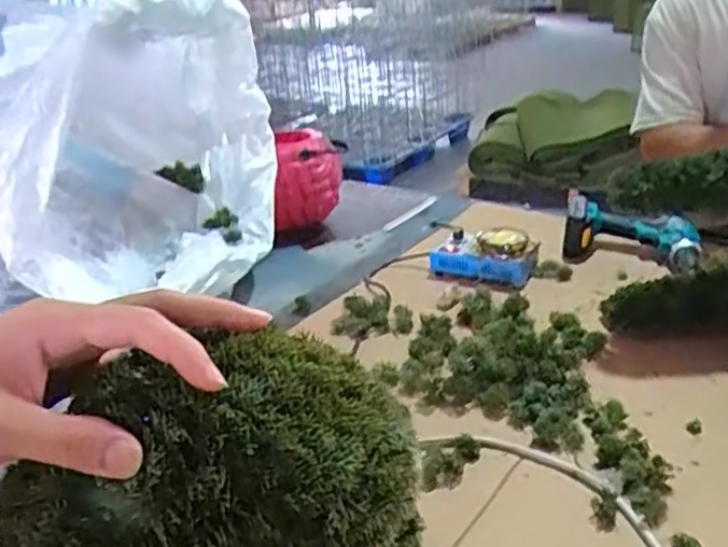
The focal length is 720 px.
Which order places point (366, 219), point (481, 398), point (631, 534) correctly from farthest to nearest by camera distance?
point (366, 219), point (481, 398), point (631, 534)

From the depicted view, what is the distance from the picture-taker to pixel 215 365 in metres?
0.32

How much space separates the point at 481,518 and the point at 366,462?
40.5 cm

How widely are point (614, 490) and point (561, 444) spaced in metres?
0.09

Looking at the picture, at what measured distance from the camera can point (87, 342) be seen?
31.9cm

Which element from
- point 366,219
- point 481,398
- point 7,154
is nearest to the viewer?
point 7,154

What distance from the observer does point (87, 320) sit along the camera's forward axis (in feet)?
1.06

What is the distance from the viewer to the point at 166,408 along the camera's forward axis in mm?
309

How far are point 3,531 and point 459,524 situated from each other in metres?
0.47

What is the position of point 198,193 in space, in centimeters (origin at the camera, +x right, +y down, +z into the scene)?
(-25.4, -12.3, 110.7)

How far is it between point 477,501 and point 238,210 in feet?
2.00

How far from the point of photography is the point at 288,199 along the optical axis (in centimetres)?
130.4

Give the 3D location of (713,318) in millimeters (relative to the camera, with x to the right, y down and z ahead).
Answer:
(449, 57, 926)

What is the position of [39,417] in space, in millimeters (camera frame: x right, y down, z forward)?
(-135, 60, 299)

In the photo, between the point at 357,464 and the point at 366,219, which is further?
the point at 366,219

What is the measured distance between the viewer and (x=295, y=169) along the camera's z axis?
124.9 centimetres

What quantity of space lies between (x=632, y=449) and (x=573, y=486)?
3.31 inches

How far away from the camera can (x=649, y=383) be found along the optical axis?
0.86m

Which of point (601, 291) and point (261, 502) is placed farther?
point (601, 291)

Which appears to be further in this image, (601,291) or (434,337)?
(601,291)

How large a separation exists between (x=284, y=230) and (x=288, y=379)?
3.404 ft

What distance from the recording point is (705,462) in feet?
2.42

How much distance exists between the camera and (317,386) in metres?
0.33
